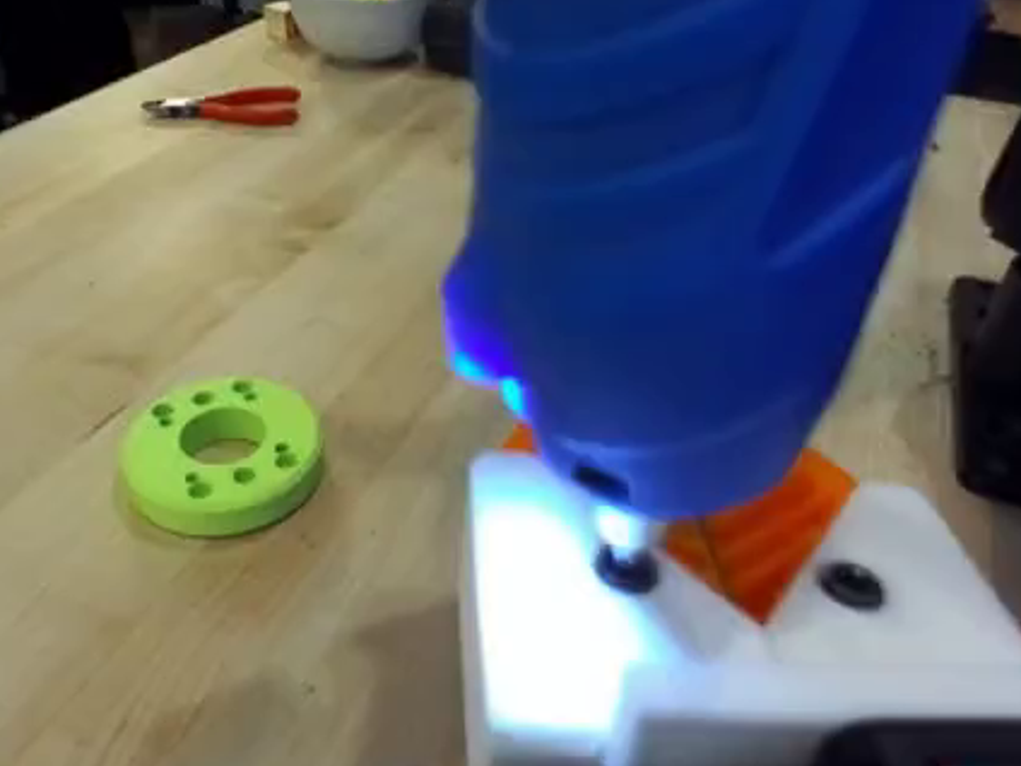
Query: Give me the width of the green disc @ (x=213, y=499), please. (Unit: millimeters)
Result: 87 millimeters
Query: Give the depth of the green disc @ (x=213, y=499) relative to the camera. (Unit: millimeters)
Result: 363 millimeters
